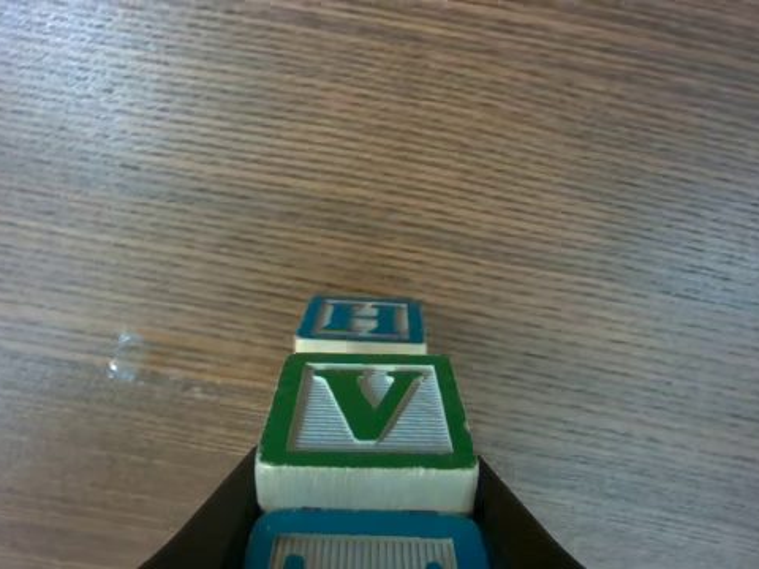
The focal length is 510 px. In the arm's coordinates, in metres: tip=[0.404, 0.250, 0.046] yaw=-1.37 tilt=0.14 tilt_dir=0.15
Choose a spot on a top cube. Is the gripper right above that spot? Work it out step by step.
Top cube: pixel (351, 324)
Going straight down, the gripper lands at: (365, 349)
Error right in the image ≈ -0.003 m
Error up in the image ≈ 0.020 m
Image right, in the arm's axes = (cos(yaw), sin(yaw)) = (cos(-1.37), sin(-1.37)) = (0.199, -0.980)
Image up, in the arm's axes = (-sin(yaw), cos(yaw)) = (0.980, 0.199)
Move = error right × image right + error up × image up = -0.003 × (0.199, -0.980) + 0.020 × (0.980, 0.199) = (0.019, 0.007) m
Goal = tip + move = (0.404, 0.250) + (0.019, 0.007) = (0.423, 0.257) m
Distance to move = √(0.019² + 0.007²) = 0.02025 m
Lined up (within 0.02 m)? 0.02025 ≥ 0.02, so no
